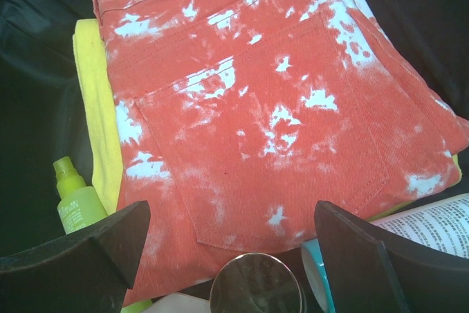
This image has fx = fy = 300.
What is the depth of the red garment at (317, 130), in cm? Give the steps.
True size ≈ 23.2 cm
Opposite edges: (122, 151), (456, 116)
Apparent size = √((456 − 122)² + (151 − 116)²) = 336 px
Depth = focal length × true size / apparent size = 300 × 23.2 / 336 = 20.7 cm
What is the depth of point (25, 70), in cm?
29.0
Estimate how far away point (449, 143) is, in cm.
18.5
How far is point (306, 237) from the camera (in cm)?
18.8
